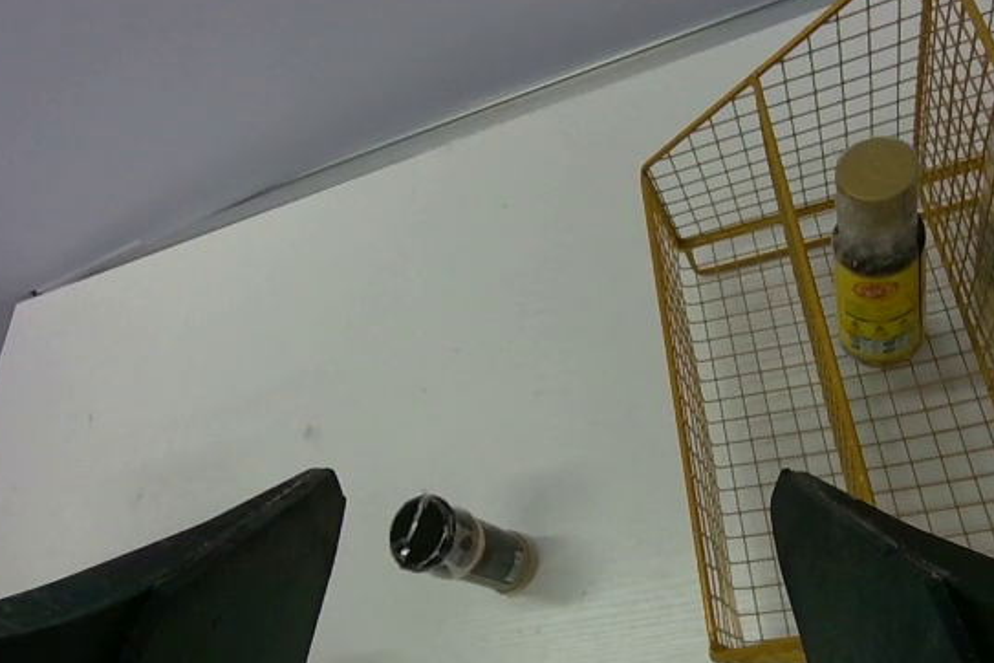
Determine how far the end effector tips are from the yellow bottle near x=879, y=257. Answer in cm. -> 20.5 cm
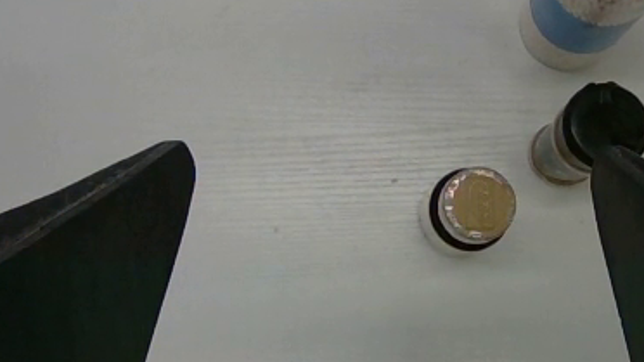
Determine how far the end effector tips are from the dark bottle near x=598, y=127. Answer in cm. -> 18.1 cm
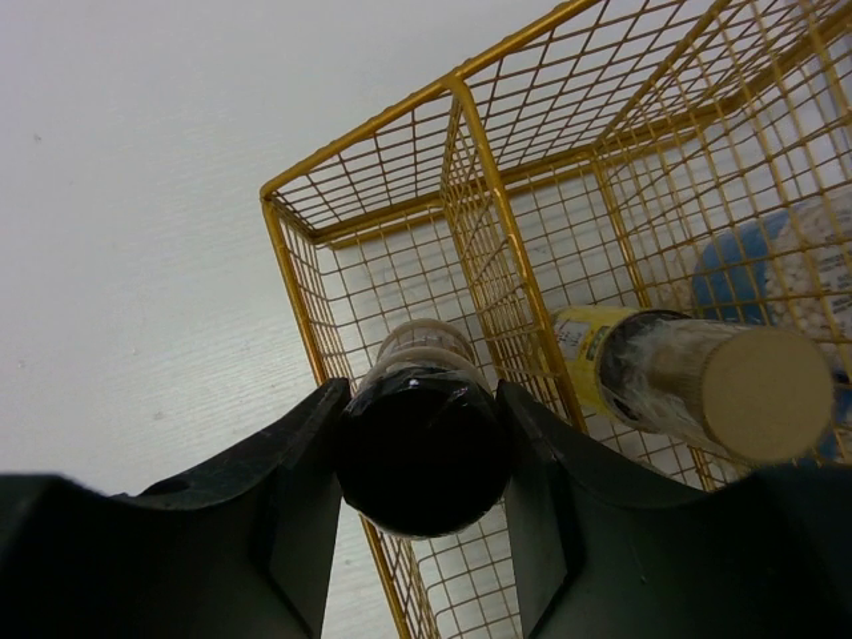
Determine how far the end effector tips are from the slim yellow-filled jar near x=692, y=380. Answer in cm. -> 7.0 cm
